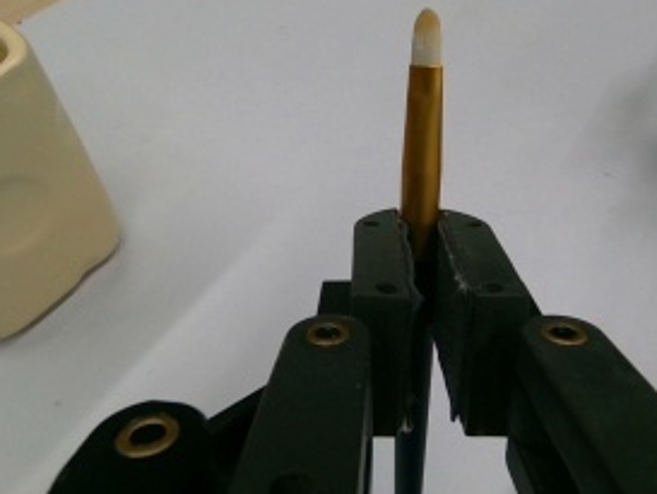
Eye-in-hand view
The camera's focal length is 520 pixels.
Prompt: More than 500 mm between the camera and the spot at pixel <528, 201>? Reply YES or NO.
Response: NO

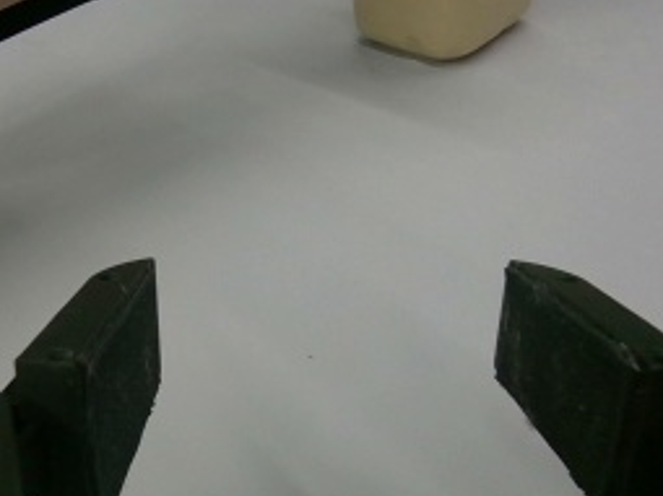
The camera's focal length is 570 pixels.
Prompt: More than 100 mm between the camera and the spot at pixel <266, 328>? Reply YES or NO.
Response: YES

